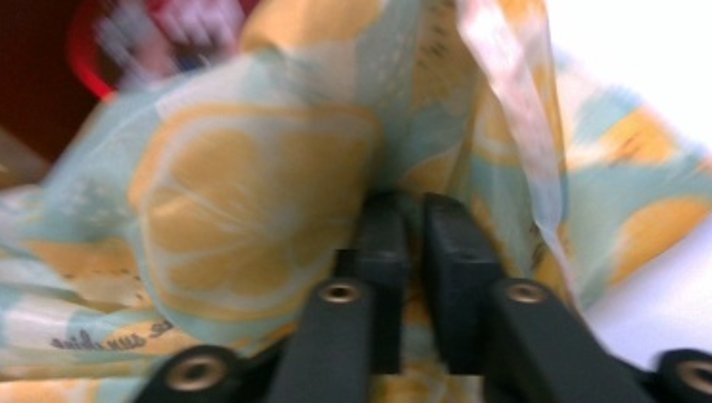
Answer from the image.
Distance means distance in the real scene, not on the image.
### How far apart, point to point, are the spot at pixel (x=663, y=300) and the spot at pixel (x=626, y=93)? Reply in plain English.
distance from the spot at pixel (x=663, y=300) to the spot at pixel (x=626, y=93) is roughly 0.081 meters

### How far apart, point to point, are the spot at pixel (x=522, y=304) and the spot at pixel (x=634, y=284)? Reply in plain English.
distance from the spot at pixel (x=522, y=304) to the spot at pixel (x=634, y=284) is roughly 0.056 meters

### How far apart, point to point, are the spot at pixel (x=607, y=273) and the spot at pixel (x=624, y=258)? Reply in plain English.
distance from the spot at pixel (x=607, y=273) to the spot at pixel (x=624, y=258) is roughly 0.006 meters

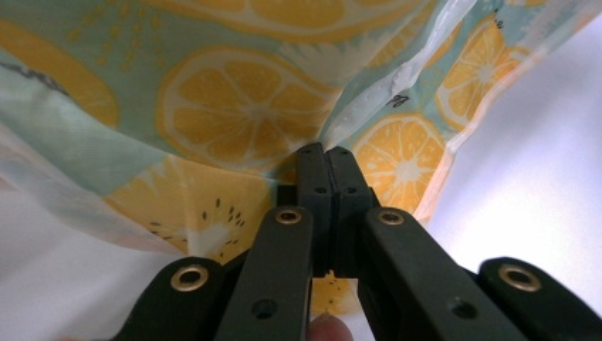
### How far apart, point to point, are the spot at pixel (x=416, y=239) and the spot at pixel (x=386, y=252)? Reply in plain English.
distance from the spot at pixel (x=416, y=239) to the spot at pixel (x=386, y=252) is roughly 0.009 meters

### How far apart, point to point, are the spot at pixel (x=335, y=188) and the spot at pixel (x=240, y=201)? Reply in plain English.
distance from the spot at pixel (x=335, y=188) to the spot at pixel (x=240, y=201) is roughly 0.033 meters

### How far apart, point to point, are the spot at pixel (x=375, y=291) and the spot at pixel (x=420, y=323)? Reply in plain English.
distance from the spot at pixel (x=375, y=291) to the spot at pixel (x=420, y=323) is roughly 0.023 meters

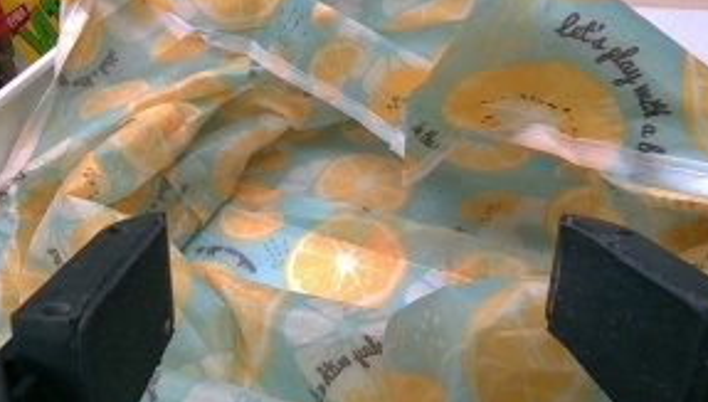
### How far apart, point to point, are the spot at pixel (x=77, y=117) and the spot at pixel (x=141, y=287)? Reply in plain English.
distance from the spot at pixel (x=77, y=117) to the spot at pixel (x=141, y=287) is roughly 0.185 meters

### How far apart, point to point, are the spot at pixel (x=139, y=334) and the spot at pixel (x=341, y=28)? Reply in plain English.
distance from the spot at pixel (x=139, y=334) to the spot at pixel (x=341, y=28) is roughly 0.171 meters

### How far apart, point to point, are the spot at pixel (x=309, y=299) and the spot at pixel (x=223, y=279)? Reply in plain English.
distance from the spot at pixel (x=309, y=299) to the spot at pixel (x=223, y=279) is roughly 0.033 meters

